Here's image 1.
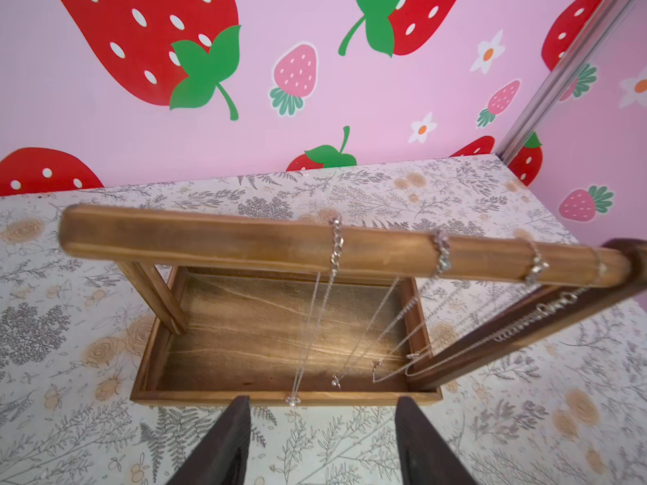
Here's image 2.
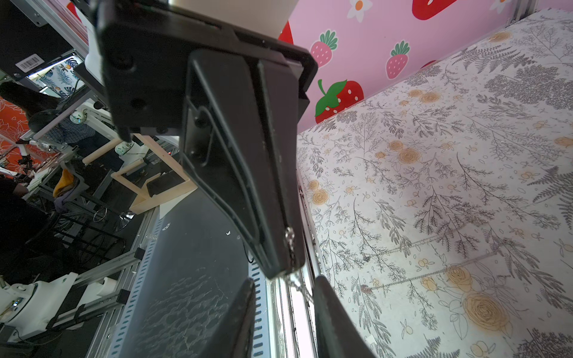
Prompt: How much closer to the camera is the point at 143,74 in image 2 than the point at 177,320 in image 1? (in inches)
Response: 8.2 inches

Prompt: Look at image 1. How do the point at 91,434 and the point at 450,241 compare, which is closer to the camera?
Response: the point at 450,241

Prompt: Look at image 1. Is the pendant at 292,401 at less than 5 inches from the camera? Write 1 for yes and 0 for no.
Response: 0

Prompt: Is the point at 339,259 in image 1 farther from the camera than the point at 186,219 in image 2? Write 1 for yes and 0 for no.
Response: 0

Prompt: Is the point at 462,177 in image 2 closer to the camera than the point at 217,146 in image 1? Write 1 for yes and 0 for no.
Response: 1

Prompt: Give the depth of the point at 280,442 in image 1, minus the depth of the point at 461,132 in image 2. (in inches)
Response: -5.5 inches

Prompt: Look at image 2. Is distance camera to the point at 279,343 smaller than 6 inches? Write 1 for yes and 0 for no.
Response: 0

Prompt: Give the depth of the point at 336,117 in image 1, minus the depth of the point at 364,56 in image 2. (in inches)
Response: -4.0 inches

